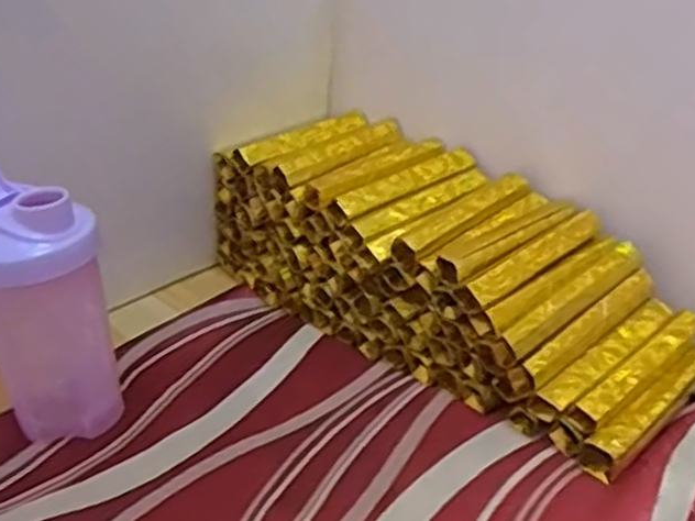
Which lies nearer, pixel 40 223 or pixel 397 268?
pixel 40 223

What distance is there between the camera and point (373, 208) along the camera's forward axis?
1.989 feet

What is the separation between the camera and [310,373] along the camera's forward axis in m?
0.599

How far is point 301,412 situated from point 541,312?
6.98 inches

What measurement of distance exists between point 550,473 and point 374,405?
0.421 ft

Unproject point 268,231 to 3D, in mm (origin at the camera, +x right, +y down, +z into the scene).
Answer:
(-67, -25, 679)

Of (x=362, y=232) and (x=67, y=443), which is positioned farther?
(x=362, y=232)

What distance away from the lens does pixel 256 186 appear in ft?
2.196

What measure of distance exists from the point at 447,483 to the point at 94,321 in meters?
0.246

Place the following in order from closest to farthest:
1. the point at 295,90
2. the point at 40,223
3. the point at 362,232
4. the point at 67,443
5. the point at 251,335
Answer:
the point at 40,223
the point at 67,443
the point at 362,232
the point at 251,335
the point at 295,90

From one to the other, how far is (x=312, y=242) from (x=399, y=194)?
0.080 m

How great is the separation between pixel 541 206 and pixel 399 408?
18.9 centimetres

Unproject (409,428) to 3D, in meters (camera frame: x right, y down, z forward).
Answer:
(0.042, 0.113, 0.545)

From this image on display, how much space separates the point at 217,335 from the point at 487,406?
8.83 inches

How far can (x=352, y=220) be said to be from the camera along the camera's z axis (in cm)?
60.0

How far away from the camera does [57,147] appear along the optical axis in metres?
0.581

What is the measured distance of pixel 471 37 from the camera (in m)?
0.764

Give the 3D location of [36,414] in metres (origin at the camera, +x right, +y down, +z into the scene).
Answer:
(-0.216, 0.108, 0.554)

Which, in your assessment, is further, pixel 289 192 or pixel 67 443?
pixel 289 192

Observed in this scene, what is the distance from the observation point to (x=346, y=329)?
2.087ft

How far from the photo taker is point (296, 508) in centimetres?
48.3

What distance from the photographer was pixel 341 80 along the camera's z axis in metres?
0.757

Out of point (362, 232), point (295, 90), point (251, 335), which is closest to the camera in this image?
point (362, 232)
